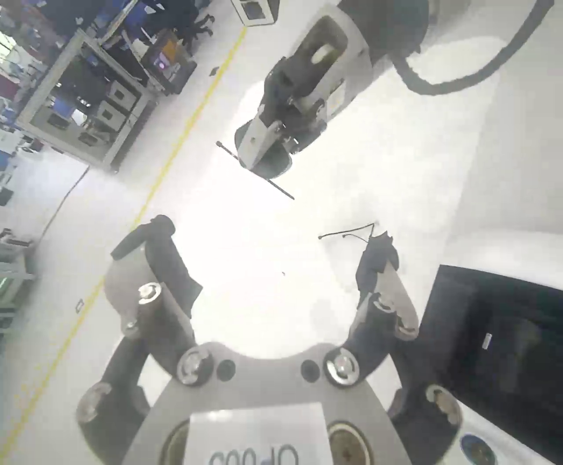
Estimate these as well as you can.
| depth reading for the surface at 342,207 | 0.36 m |
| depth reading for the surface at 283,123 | 0.15 m |
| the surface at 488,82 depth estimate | 0.31 m |
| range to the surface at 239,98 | 1.88 m |
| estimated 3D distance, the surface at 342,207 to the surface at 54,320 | 3.24 m |
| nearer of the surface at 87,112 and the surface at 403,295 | the surface at 403,295 |
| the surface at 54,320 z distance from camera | 2.15 m |
